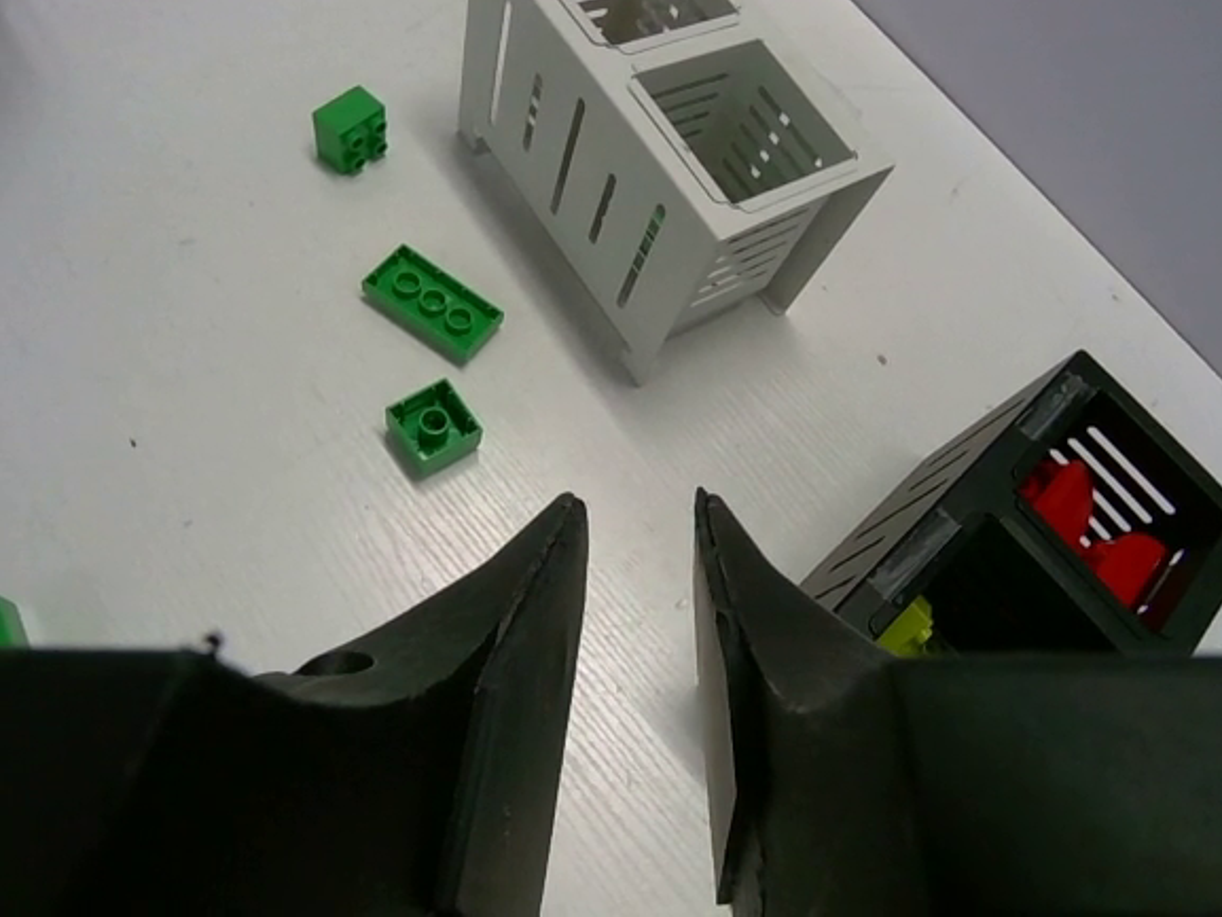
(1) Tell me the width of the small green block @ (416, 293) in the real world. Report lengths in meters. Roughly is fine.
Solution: 0.04
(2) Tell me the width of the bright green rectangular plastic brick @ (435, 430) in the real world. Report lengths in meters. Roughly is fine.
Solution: 0.04
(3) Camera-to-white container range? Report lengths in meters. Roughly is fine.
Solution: 0.34
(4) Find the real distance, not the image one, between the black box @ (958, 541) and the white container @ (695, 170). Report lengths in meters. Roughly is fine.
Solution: 0.18
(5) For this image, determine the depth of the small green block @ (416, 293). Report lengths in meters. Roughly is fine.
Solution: 0.42
